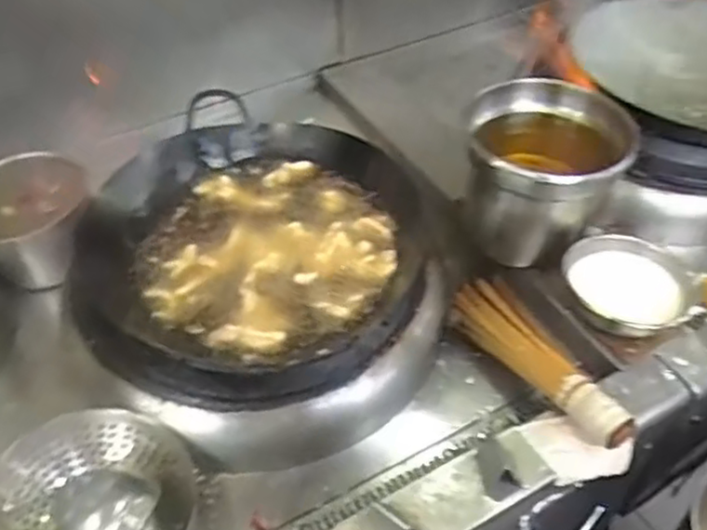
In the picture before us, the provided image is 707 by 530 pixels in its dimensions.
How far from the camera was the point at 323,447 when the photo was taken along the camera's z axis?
0.92 metres

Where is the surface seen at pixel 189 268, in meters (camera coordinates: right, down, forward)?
(-0.213, 0.004, 0.897)

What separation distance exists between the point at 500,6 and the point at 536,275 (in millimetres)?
846

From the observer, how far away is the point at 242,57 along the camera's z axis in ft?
4.47

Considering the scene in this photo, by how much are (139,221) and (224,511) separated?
0.40 meters

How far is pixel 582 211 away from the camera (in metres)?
0.95

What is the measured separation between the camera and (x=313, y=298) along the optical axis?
845mm

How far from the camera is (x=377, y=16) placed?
1656 millimetres

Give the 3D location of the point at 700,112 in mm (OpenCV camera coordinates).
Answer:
(530, -232, 1055)

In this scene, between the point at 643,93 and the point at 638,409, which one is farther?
the point at 643,93

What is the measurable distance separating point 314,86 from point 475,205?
1.951ft

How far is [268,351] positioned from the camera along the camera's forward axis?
2.637ft

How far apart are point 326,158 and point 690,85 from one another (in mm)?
633

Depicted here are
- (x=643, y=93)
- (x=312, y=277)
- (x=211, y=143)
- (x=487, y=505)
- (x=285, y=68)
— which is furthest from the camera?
(x=285, y=68)

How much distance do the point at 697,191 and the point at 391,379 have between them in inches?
23.32

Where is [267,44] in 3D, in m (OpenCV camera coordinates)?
(-0.171, -0.438, 1.373)

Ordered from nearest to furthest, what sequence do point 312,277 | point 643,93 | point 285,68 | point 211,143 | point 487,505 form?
point 487,505 < point 312,277 < point 211,143 < point 643,93 < point 285,68

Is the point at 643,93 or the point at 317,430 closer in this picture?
the point at 317,430

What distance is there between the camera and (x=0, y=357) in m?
1.05

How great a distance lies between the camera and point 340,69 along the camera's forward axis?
139.6 centimetres

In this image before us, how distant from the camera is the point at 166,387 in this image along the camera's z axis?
0.85 meters

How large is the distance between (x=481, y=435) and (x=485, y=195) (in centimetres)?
33.0
